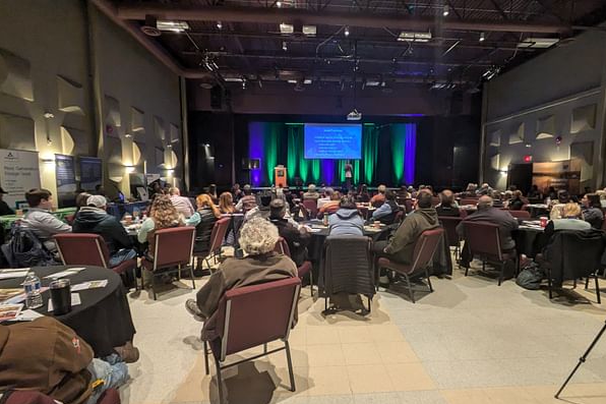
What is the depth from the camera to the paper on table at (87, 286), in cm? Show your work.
Opposite edges: (70, 288), (108, 282)
Actual size across the line of sight ~ 24.4 cm
Size in the image = sqrt((108 - 70)**2 + (288 - 282)**2) = 38 px
Focal length ~ 330 px
Distance from the camera = focal length * actual size / size in the image = 330 * 24.4 / 38 = 211.9 cm
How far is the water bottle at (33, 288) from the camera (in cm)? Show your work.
Opposite edges: (29, 271), (36, 309)
Actual size across the line of sight ~ 22.0 cm
Size in the image = sqrt((36 - 29)**2 + (309 - 271)**2) = 39 px
Distance from the camera = focal length * actual size / size in the image = 330 * 22.0 / 39 = 186.2 cm
